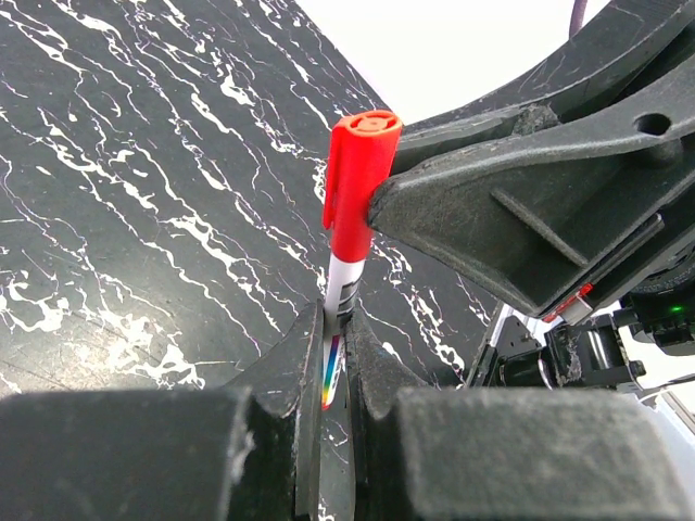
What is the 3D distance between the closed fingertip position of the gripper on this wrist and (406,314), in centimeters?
33.0

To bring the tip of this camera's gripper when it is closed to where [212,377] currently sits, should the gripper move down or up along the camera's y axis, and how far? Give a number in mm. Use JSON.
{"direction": "down", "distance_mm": 67}

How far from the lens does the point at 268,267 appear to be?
39.3 centimetres

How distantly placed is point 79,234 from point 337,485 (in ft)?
0.90

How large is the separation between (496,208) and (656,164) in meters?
0.05

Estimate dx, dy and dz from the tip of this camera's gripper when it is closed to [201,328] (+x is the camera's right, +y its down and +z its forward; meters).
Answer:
(-0.106, 0.032, 0.183)

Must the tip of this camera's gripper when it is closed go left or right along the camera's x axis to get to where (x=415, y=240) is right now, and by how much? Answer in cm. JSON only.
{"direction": "right", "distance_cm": 2.1}

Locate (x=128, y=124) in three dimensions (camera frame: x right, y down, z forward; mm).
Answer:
(-187, -123, 374)

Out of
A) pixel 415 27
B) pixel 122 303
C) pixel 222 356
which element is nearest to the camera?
pixel 122 303

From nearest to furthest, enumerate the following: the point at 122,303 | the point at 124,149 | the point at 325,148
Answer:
the point at 122,303
the point at 124,149
the point at 325,148

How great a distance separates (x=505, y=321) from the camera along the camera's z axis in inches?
22.05

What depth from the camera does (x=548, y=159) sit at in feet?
0.35

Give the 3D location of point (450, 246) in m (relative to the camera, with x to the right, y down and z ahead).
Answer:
(0.031, -0.005, 0.120)

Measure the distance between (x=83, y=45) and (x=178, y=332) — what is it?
281 mm

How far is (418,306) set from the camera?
19.07 inches

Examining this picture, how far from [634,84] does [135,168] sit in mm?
350

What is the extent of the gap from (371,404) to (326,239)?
1.258 feet

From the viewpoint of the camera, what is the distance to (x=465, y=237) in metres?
0.12

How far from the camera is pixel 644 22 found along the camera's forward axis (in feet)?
0.42

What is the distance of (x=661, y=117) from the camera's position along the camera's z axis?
0.367 feet

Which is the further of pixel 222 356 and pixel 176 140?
pixel 176 140

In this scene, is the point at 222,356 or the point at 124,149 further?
the point at 124,149

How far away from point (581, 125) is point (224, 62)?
45.6 cm

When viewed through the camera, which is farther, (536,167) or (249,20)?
(249,20)

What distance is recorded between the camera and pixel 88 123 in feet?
1.16

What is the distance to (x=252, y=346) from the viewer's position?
0.35 m

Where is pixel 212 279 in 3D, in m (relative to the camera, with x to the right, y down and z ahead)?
(-0.106, 0.014, 0.356)
